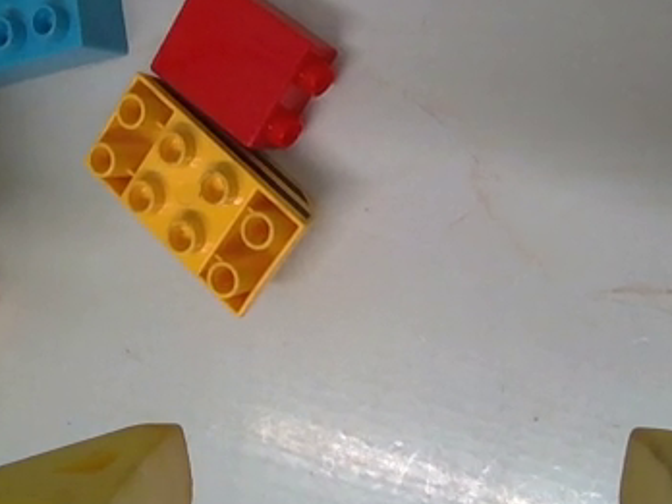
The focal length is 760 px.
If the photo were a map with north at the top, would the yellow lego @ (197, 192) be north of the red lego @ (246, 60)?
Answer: No.
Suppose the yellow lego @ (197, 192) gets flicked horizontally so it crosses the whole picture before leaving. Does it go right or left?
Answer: Right.
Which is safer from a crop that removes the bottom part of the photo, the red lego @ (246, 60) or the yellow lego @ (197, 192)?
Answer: The red lego.
